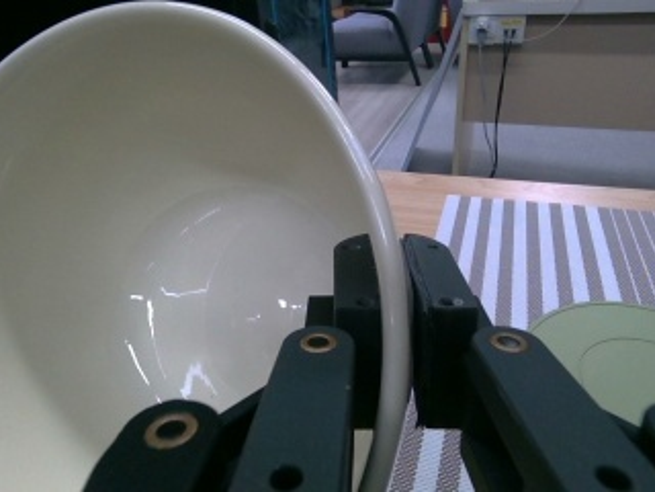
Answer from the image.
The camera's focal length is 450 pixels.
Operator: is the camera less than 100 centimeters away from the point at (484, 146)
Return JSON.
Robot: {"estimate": false}
